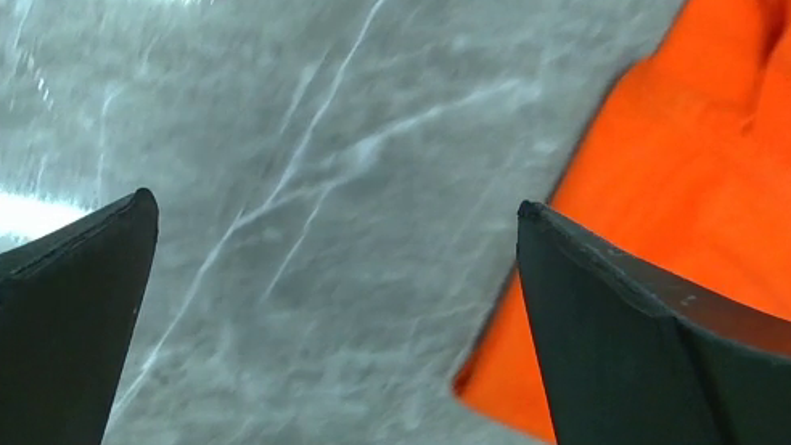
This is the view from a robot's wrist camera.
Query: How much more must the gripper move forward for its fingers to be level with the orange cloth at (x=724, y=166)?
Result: 0.115 metres
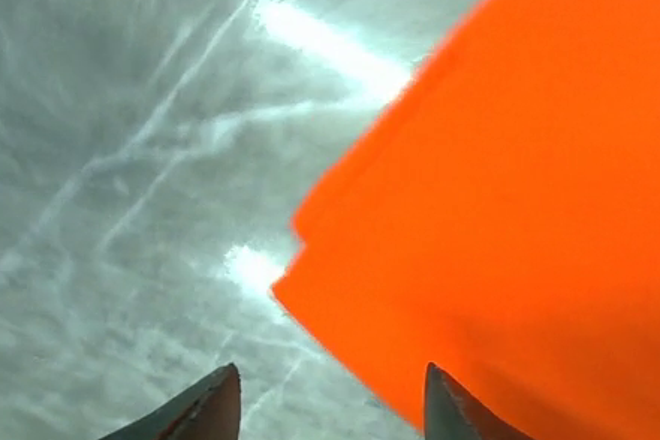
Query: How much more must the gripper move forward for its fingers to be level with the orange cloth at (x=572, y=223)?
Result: 0.073 metres
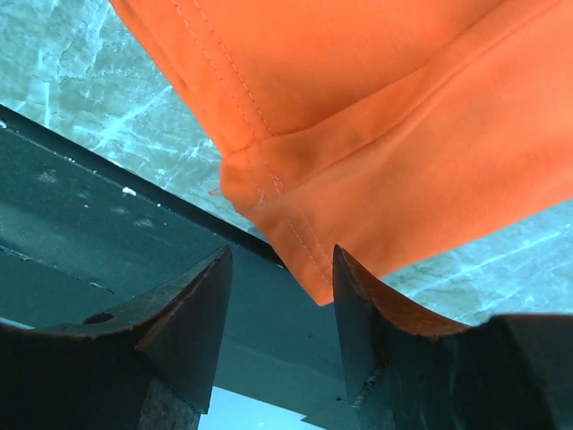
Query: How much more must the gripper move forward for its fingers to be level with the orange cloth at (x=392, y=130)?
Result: 0.033 metres
